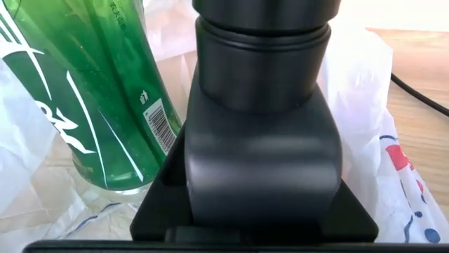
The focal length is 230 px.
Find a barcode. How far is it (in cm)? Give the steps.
Position in the image: (163, 126)
Edge pixels: (150, 131), (169, 123)
Apparent span = √((169 - 150)² + (131 - 123)²) = 21 px
Physical span ≈ 1.3 cm
Depth = focal length × physical span / apparent span = 230 × 1.3 / 21 = 14.2 cm
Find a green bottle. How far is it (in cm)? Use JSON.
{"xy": [84, 105], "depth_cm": 10.4}
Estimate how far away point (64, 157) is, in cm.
15.3
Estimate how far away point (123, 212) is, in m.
0.147
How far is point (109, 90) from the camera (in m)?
0.105
